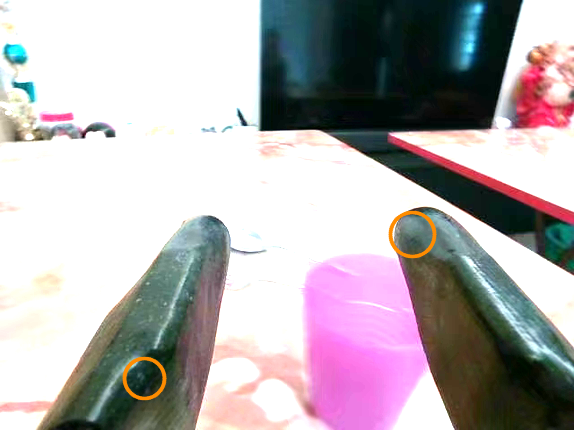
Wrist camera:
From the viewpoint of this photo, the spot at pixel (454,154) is eighty-two centimetres away.
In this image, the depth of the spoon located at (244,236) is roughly forty-two centimetres.
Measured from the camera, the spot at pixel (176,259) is seven centimetres away.
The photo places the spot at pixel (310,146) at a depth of eighty-seven centimetres.
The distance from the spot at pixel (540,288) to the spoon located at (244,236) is thirty centimetres.
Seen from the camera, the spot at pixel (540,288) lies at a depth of thirty-four centimetres.
